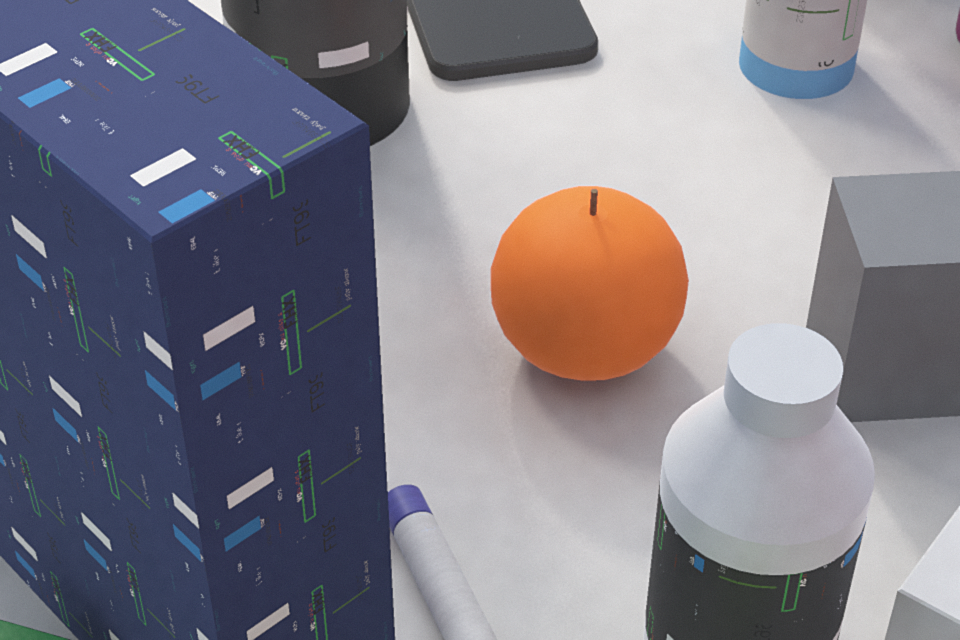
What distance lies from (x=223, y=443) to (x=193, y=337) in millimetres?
37

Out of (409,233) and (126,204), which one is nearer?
(126,204)

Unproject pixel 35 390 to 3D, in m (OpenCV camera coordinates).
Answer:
(-0.117, 0.019, 0.467)

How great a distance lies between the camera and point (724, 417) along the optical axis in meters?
0.476

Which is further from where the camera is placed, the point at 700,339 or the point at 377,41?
the point at 377,41

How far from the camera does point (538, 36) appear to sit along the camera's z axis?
78.6 centimetres

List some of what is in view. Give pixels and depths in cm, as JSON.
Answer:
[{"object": "bottle", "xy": [761, 499], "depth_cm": 47.1}]

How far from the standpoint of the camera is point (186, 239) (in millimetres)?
366

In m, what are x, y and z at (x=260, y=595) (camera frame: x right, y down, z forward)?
(-0.056, 0.071, 0.455)

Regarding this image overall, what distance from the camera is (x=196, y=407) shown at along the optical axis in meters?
0.397

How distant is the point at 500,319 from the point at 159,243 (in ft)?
0.895

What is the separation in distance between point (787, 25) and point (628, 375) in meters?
0.189

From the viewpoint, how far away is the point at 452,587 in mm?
557

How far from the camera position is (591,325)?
1.972ft

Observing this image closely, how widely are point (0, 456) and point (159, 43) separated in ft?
0.554

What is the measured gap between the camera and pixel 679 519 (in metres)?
0.488

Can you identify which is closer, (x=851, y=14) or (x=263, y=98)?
(x=263, y=98)

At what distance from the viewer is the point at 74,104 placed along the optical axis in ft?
1.287
